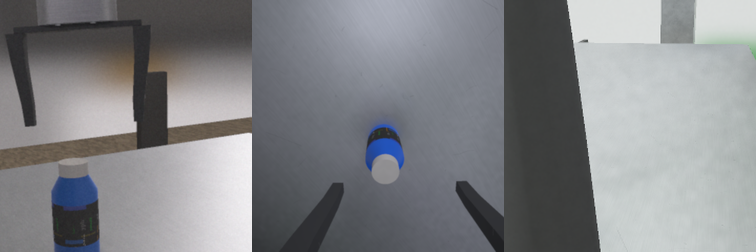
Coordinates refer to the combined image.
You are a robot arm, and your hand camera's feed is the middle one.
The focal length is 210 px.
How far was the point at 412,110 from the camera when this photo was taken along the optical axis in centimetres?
30.0

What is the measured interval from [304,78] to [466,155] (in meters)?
0.268

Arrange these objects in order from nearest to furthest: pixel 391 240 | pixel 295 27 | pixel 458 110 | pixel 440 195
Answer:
pixel 295 27 < pixel 458 110 < pixel 440 195 < pixel 391 240

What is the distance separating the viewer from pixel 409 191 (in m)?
0.343

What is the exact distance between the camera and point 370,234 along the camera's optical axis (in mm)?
371

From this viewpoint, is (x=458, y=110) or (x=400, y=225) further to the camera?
(x=400, y=225)

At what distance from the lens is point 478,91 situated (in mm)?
291

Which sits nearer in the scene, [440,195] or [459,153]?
[459,153]

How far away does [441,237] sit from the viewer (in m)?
0.373

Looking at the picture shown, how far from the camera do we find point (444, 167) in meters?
0.329

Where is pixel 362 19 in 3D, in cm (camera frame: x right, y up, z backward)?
(-1.9, 13.6, -26.4)

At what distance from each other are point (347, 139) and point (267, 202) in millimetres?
177

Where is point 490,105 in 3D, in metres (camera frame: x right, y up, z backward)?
(0.164, 0.030, -0.297)

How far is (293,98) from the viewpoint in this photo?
11.64 inches

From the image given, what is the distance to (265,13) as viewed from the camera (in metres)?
0.263

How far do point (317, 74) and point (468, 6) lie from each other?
215mm

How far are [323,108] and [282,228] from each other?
229 mm
